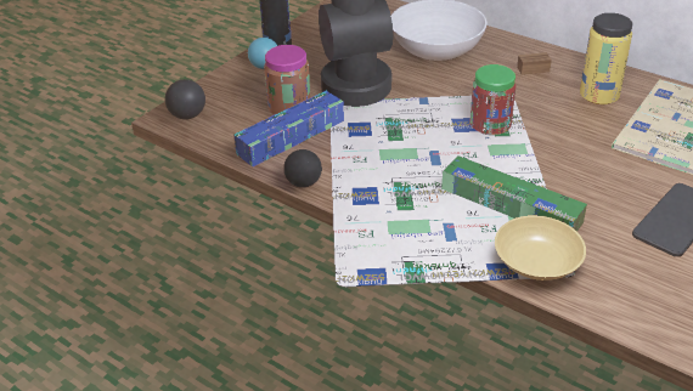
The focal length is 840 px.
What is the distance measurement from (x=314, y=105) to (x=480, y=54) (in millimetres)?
374

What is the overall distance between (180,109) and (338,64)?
27.2 cm

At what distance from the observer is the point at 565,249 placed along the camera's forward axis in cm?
111.7

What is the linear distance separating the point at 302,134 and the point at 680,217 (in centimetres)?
57.0

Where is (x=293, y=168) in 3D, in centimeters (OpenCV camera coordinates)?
(-7.7, -4.0, 121.2)

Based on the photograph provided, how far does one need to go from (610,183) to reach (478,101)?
23.5cm

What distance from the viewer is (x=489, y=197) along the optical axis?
3.893ft

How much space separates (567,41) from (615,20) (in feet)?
0.91

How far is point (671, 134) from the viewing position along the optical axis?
1.31m

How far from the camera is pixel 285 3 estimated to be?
1482 millimetres

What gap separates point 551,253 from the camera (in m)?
1.12

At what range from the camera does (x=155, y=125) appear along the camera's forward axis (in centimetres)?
138.4

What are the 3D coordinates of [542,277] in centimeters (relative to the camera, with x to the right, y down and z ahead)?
(24.5, 10.2, 105.3)

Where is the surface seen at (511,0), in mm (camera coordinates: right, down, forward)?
(322, -382, 1631)

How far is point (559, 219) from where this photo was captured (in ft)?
3.71

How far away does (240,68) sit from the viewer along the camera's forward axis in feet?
4.99

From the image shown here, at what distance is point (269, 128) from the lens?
1298 millimetres
